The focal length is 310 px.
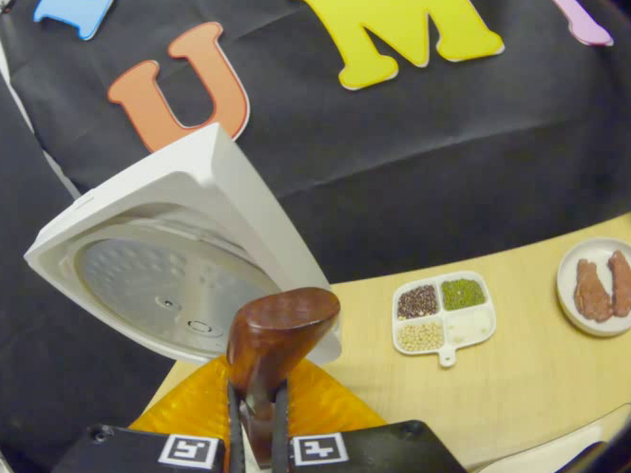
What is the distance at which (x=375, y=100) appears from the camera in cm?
51.4

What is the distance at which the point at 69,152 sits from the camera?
1.627 feet

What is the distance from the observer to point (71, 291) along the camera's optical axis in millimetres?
200

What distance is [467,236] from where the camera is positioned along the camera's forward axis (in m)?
0.631

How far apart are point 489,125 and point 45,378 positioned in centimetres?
139.8

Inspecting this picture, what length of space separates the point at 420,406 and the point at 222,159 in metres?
0.408

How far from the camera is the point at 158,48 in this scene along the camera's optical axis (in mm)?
432

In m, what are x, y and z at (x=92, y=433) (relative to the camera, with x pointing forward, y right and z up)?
(0.049, -0.056, -0.064)

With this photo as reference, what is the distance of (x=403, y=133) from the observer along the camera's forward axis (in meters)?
0.538

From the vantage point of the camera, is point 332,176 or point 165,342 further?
point 332,176

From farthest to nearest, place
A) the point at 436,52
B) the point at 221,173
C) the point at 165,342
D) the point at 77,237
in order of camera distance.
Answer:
the point at 436,52
the point at 165,342
the point at 77,237
the point at 221,173

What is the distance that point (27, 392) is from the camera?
47.9 cm

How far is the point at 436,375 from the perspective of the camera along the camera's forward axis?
1.205 feet

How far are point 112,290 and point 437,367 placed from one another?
420 millimetres

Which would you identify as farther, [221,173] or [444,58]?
[444,58]

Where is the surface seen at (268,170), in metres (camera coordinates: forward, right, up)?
(0.594, -0.091, 0.149)

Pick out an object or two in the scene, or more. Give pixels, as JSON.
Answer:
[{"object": "lid", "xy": [171, 266]}]

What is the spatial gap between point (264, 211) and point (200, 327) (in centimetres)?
15.5
